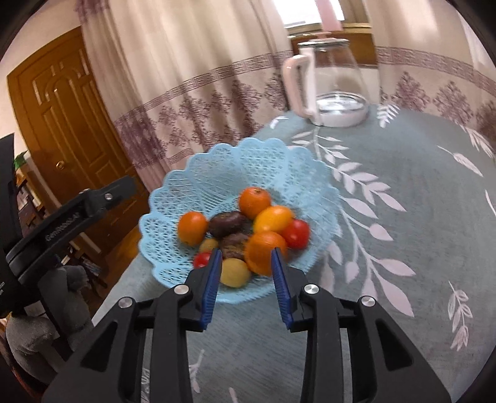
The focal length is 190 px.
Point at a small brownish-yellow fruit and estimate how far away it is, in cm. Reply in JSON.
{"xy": [235, 274], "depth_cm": 15.1}
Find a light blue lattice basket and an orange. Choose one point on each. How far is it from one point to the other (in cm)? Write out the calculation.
Light blue lattice basket: pixel (209, 186), depth ≈ 27.2 cm
Orange: pixel (259, 246), depth ≈ 15.4 cm
Offset across the image ≈ 8.8 cm
Depth offset = 27.2 - 15.4 = 11.8 cm
Total distance = sqrt(offset across the image^2 + depth offset^2) = sqrt(8.8^2 + 11.8^2) = 14.7 cm
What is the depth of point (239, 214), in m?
0.206
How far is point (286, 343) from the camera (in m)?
0.124
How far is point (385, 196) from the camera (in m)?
0.192
